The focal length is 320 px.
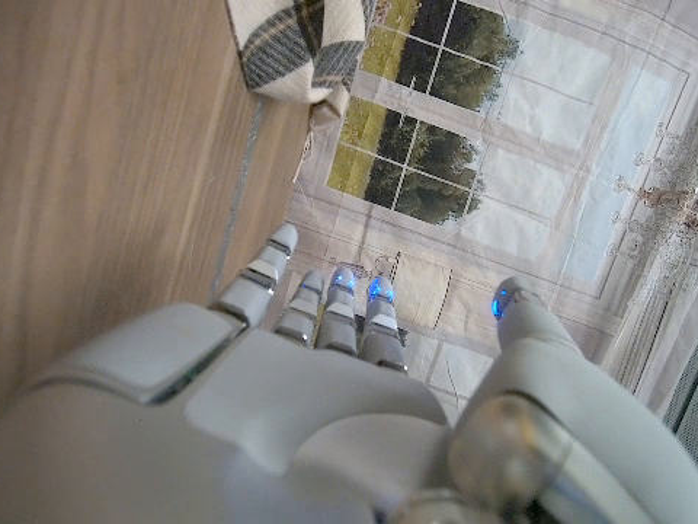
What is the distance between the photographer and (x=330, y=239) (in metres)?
0.60

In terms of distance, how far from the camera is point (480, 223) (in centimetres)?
58.7

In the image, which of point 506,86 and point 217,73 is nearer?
point 217,73

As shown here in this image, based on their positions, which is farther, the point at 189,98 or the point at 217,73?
the point at 217,73

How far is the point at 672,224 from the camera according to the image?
56.0 centimetres

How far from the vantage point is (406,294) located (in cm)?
60.4

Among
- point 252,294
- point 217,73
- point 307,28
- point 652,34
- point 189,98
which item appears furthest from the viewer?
point 652,34

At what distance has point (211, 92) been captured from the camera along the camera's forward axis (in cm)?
22.7

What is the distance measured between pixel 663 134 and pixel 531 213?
27.0 centimetres

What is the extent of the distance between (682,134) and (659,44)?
153 millimetres

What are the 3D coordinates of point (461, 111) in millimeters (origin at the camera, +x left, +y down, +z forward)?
(-201, -245, 567)

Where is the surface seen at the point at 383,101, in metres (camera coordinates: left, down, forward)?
(-0.062, -0.260, 0.575)

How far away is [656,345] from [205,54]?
2.761 feet

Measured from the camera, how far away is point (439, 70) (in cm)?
56.3

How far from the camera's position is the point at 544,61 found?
1.798 ft

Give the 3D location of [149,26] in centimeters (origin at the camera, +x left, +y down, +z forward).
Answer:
(9.2, -10.0, 15.9)

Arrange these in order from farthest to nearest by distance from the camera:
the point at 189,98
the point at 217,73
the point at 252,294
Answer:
the point at 217,73
the point at 189,98
the point at 252,294

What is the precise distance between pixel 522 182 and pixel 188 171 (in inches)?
21.80

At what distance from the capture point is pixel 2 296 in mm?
129

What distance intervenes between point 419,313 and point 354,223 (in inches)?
7.90

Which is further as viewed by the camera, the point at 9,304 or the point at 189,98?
the point at 189,98

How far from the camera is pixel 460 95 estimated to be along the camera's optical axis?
0.56 metres

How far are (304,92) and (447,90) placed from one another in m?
0.37
